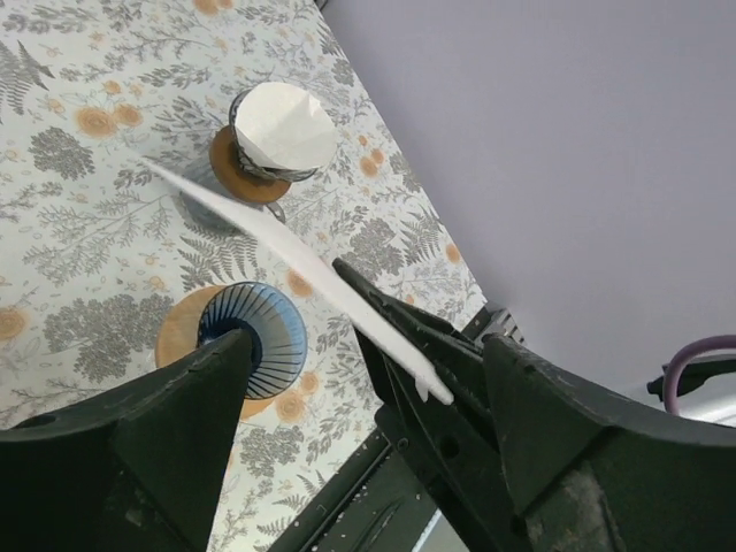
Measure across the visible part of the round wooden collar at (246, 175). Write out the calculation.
Actual span ≈ 9.0 cm
Opposite edges: (212, 143), (274, 200)
Span in the image = √((274 - 212)² + (200 - 143)²) = 84 px
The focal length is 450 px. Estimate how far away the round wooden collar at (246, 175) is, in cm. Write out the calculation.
Depth = focal length × actual span / span in the image = 450 × 9.0 / 84 = 48.2 cm
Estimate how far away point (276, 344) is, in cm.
39.9
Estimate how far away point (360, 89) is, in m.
0.864
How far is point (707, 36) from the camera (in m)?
0.579
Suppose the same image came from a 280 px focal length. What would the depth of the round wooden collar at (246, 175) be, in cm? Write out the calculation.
Depth = focal length × actual span / span in the image = 280 × 9.0 / 84 = 30.0 cm
